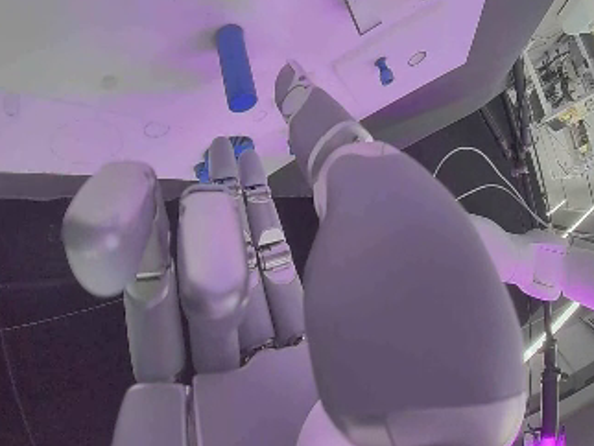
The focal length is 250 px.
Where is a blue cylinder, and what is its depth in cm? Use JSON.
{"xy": [229, 39], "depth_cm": 12.1}
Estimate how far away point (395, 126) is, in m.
0.48
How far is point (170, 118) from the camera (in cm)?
18.3
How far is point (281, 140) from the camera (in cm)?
33.4
